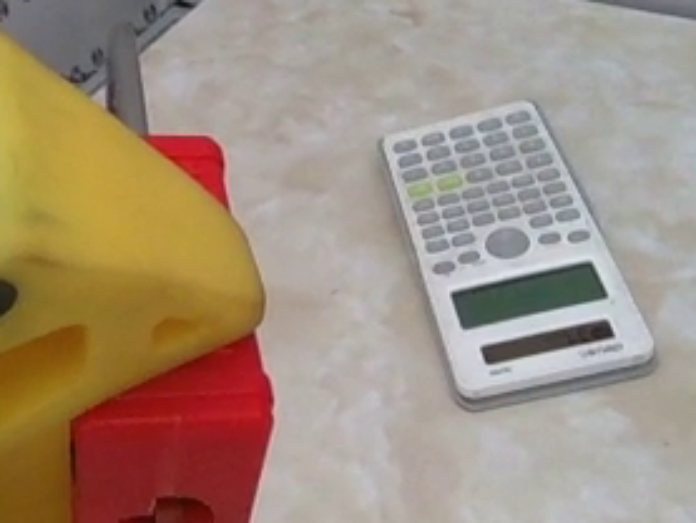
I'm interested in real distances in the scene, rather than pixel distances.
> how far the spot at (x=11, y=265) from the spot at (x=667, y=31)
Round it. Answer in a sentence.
It's about 54 cm.
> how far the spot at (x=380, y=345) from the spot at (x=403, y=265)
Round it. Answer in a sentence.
It's about 5 cm.
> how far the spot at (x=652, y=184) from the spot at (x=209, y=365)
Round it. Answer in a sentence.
It's about 42 cm.
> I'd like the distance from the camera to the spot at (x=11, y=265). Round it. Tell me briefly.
About 7 cm from the camera.
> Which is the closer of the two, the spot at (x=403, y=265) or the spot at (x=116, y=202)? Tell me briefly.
The spot at (x=116, y=202).
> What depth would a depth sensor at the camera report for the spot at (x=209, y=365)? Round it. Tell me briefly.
10 cm.
